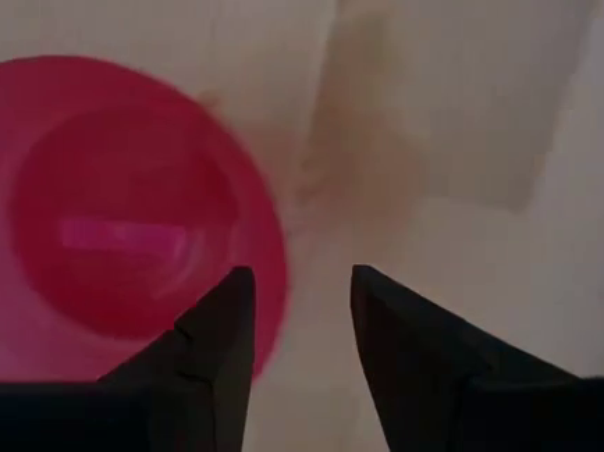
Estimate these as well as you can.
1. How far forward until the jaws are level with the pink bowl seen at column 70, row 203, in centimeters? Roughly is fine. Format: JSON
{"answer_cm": 7}
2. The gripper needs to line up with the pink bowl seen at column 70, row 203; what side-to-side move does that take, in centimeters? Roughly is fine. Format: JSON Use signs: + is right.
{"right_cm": -9}
